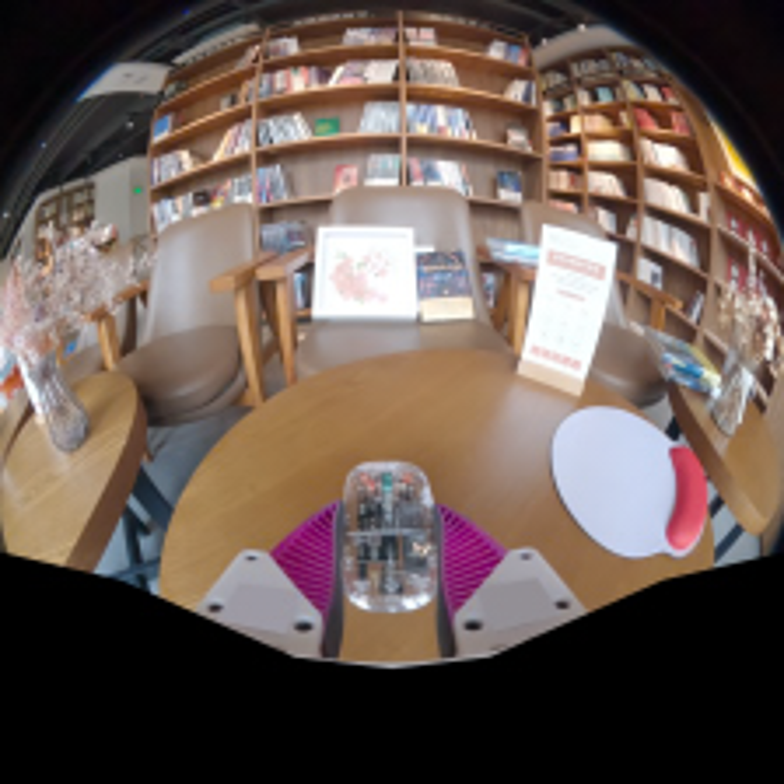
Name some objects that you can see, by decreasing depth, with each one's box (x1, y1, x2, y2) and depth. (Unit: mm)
dark book: [497, 172, 522, 203], 1538 mm
brown leather chair: [298, 186, 511, 378], 869 mm
dark book: [416, 252, 472, 322], 847 mm
white framed picture: [312, 224, 416, 322], 846 mm
brown leather chair: [102, 203, 273, 427], 721 mm
brown leather chair: [522, 200, 665, 406], 683 mm
white sign stand: [518, 224, 616, 396], 325 mm
white round mat: [553, 406, 700, 556], 260 mm

